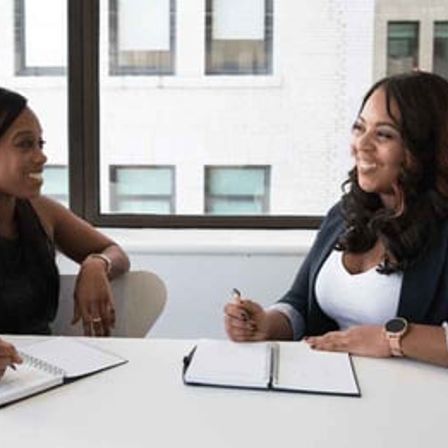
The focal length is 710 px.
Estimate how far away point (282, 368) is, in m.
1.34
